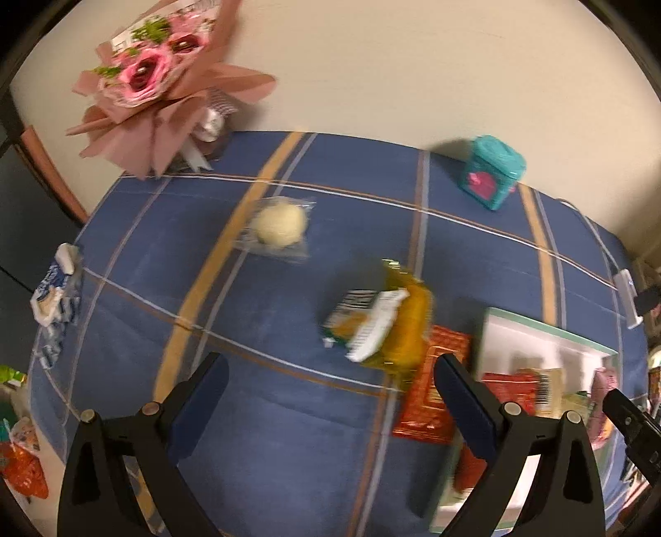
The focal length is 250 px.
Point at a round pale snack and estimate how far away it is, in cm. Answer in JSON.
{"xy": [281, 224], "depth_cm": 26.1}
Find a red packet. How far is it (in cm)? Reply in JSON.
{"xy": [425, 420], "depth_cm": 19.7}
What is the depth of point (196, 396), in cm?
7.4
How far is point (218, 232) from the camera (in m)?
0.31
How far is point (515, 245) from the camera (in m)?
0.29
